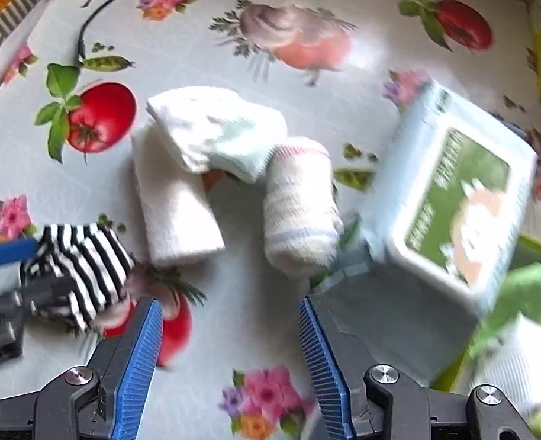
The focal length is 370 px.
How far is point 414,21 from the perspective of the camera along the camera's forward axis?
11.22 inches

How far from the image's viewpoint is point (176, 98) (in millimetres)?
205

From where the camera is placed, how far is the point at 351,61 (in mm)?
273

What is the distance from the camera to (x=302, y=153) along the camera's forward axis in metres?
0.214

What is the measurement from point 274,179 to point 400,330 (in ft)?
0.376

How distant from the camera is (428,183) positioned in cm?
18.0

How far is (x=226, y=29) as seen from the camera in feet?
0.932

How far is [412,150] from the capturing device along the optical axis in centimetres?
19.2

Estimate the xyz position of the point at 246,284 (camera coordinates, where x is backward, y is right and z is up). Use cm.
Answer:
(-23.6, -1.5, -4.2)

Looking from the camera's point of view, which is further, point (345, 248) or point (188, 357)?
point (188, 357)

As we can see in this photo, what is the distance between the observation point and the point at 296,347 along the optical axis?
0.226 m

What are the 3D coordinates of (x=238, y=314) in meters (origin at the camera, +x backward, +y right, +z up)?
(-0.232, -0.020, -0.062)

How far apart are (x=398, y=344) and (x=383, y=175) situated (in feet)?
0.325

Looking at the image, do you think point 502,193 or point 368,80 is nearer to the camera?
point 502,193

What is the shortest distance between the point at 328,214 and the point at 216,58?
0.166 meters

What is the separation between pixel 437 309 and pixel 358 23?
0.801 feet

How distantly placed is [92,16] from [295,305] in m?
0.327

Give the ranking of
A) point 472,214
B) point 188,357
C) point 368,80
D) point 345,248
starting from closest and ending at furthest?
point 472,214
point 345,248
point 188,357
point 368,80

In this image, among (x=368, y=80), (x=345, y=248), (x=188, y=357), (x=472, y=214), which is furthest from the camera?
(x=368, y=80)

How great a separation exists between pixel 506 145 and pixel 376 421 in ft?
0.639

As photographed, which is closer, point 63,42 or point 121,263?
point 121,263

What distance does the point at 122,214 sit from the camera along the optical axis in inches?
9.83

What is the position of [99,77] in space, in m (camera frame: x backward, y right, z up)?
(-0.278, -0.148, 0.126)
